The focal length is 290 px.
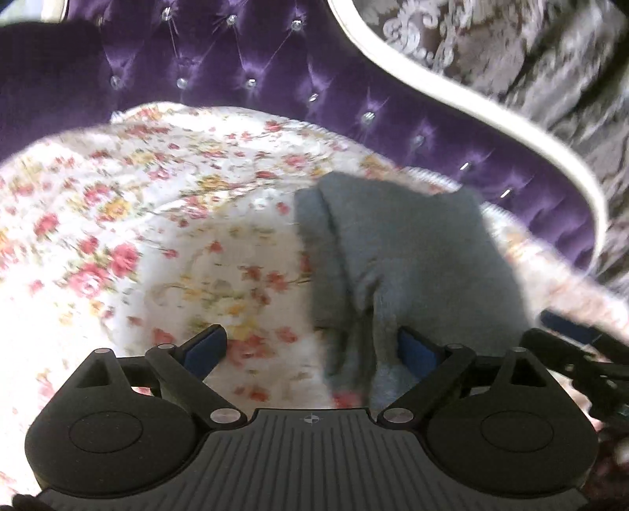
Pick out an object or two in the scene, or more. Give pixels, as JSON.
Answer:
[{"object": "floral bedspread", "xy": [138, 204]}]

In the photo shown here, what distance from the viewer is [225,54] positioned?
0.33 meters

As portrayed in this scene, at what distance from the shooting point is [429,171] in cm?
43.2

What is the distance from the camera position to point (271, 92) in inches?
14.72

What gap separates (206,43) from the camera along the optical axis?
306 millimetres

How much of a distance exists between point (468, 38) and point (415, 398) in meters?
0.58

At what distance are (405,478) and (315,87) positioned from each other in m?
0.45

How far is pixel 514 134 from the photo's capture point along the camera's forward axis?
1.223 feet

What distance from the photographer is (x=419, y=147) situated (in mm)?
417

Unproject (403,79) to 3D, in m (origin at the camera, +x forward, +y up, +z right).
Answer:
(0.367, 0.279, 0.141)

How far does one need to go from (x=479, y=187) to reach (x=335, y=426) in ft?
1.61

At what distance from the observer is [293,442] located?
0.171 ft

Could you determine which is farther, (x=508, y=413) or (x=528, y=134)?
(x=528, y=134)

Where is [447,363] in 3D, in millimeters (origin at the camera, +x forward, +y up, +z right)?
(83, -33, 44)

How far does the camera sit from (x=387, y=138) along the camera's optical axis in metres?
0.42

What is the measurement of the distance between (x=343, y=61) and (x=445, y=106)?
0.568 feet

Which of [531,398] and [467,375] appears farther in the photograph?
[467,375]

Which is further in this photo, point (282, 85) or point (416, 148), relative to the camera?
point (416, 148)
